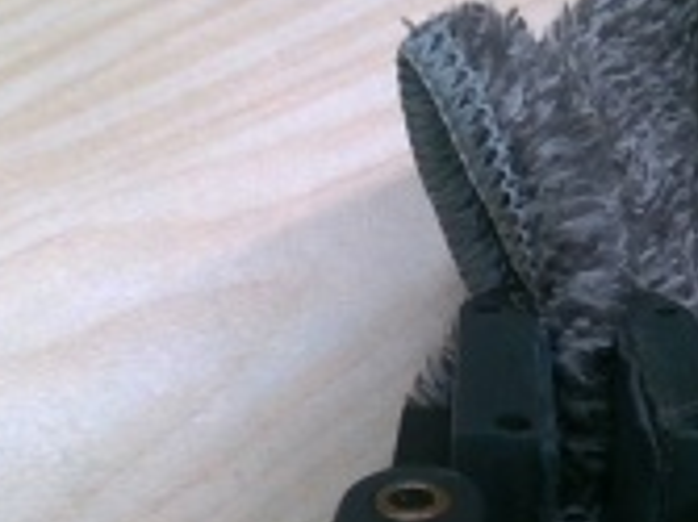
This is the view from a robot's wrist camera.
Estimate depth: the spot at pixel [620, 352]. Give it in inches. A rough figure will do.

4 in

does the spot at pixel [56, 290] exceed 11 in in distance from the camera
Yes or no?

no

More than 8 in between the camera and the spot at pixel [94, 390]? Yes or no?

no

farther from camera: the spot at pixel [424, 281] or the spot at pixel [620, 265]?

the spot at pixel [424, 281]

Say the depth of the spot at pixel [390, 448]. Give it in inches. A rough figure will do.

5 in

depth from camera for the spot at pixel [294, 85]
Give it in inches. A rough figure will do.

7 in

